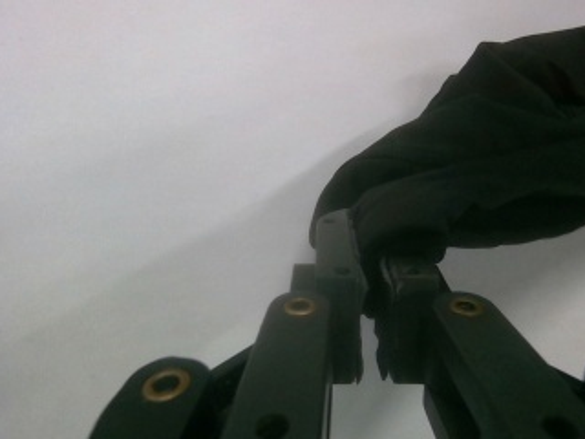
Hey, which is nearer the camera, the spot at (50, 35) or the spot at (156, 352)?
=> The spot at (156, 352) is in front.
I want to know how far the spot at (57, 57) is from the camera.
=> Looks like 20.0 cm.
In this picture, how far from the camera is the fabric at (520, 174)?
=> About 14.0 cm from the camera.
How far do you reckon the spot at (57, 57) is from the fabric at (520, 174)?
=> Around 21.7 cm, point to point.
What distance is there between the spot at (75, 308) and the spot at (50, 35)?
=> ~15.1 cm
